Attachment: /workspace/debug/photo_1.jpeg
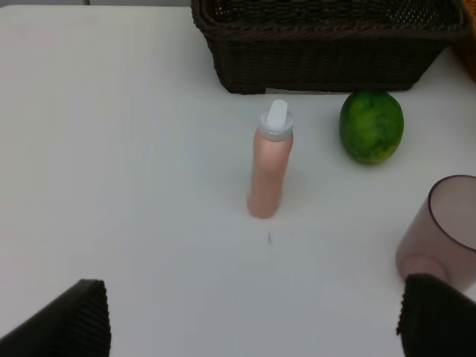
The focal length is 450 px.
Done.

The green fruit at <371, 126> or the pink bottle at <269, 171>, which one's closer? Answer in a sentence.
The pink bottle is nearer the lens.

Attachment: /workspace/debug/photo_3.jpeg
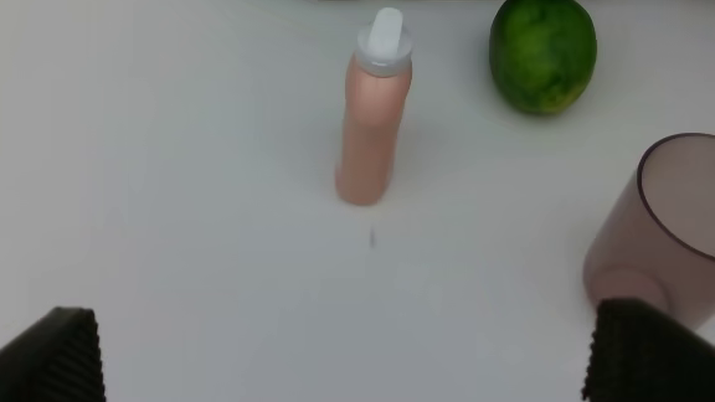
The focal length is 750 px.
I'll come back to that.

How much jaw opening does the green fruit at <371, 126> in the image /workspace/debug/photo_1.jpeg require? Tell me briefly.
62 millimetres

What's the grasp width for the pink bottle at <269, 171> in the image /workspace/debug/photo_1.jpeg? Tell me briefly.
Around 29 millimetres, I'd say.

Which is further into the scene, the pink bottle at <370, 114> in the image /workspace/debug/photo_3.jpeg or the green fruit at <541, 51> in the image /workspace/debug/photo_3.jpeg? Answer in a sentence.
The green fruit is further.

